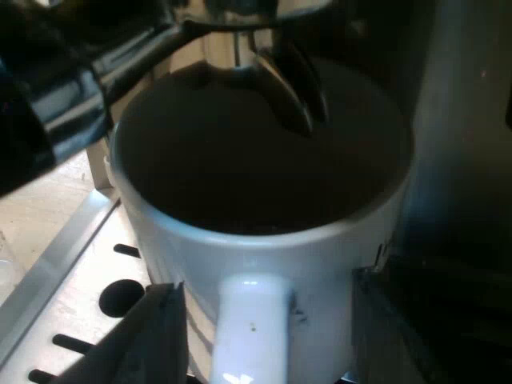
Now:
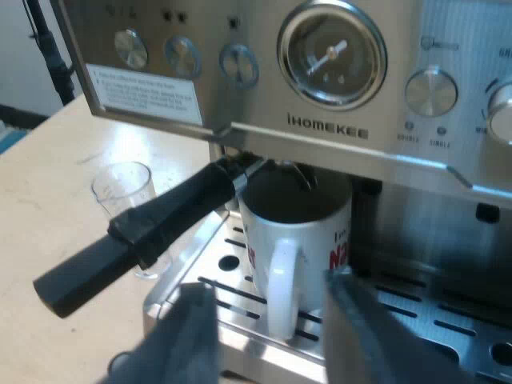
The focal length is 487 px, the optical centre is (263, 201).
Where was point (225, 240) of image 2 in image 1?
[116, 248]
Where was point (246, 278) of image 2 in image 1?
hidden
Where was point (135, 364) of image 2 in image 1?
on the gripper
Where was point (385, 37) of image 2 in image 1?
out of view
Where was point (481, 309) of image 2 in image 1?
out of view
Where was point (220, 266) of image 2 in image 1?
[103, 308]
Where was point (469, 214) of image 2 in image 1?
out of view
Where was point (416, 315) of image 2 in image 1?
out of view
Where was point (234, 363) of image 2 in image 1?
out of view
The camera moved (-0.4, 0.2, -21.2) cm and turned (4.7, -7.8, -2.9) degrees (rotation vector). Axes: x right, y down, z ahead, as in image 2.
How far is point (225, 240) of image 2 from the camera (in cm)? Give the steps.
Match in image 1: (116, 248)
Lens distortion: small
Without the rotation = (116, 248) rotated by (-4.7, 7.8, 2.9) degrees = (182, 281)
Shift in x = 182 − 225 = -43 px
Pixels from centre = 182 − 263 = -81 px
Depth = (focal length × move right − pixels from centre × move ahead) ÷ shift = (487 × (-0.4) − (-81) × (-21.2)) ÷ (-43) = (-194.8 − 1717.2) ÷ (-43) = -1912 ÷ (-43) = 44.5 cm
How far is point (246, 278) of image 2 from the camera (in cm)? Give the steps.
Match in image 1: hidden, so can't triangulate
Depth by eye ≈ 40.9 cm
